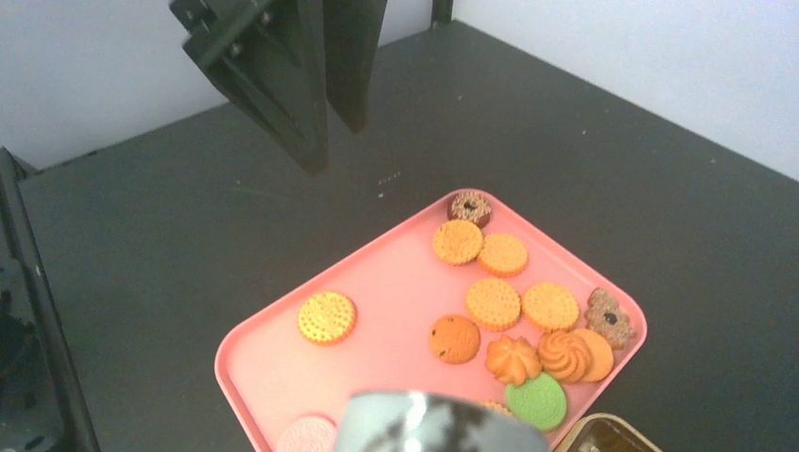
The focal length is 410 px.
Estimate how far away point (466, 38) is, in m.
0.711
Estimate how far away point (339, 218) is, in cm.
42.3
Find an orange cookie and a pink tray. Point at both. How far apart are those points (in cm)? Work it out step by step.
Orange cookie: pixel (453, 339), depth ≈ 32.6 cm
Pink tray: pixel (286, 379), depth ≈ 31.1 cm
Difference across the image ≈ 13.2 cm
Depth difference = 32.6 − 31.1 = 1.5 cm
Total distance = √(difference across the image² + depth difference²) = √(13.2² + 1.5²) = 13.3 cm
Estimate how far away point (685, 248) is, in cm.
40.4
